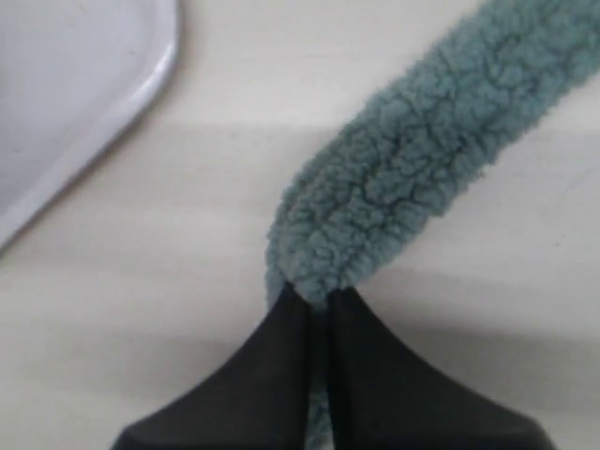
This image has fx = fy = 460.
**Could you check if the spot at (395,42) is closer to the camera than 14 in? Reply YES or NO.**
YES

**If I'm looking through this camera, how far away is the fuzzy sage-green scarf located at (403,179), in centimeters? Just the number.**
13.5

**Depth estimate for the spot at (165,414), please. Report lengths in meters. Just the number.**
0.061

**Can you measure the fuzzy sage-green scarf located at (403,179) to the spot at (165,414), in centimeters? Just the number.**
9.5

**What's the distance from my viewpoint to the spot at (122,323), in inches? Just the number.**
6.8

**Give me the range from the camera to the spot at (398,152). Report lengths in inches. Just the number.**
5.3

